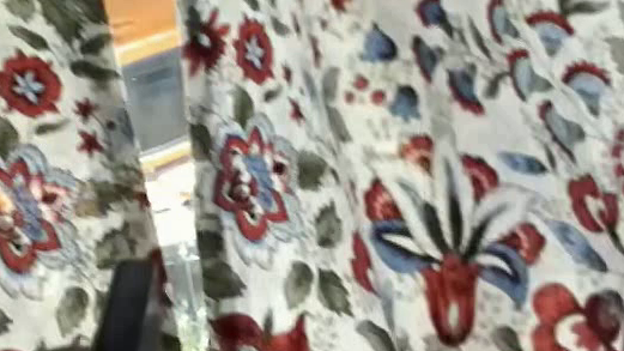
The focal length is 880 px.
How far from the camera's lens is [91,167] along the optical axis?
26.8cm

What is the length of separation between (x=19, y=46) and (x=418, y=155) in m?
0.125

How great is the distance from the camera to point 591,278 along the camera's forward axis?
0.826ft

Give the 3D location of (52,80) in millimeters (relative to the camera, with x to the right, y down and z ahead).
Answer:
(-81, -29, 267)

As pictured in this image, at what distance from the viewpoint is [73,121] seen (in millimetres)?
268

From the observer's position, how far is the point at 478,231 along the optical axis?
10.14 inches

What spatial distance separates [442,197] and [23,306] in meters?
0.128

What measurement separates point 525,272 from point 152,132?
11.9 centimetres

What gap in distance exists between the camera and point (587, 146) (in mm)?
250

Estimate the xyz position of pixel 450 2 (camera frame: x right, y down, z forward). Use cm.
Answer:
(3.7, -4.6, 23.9)

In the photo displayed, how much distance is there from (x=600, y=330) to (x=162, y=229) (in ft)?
0.427

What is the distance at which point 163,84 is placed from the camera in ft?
0.902

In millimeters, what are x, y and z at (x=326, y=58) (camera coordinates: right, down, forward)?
(4, -34, 258)

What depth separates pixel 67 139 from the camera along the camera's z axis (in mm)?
267

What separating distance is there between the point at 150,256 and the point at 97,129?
1.69 inches

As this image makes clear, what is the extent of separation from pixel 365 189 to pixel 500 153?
0.129 feet

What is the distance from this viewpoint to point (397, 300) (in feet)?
0.858

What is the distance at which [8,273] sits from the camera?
0.256 meters
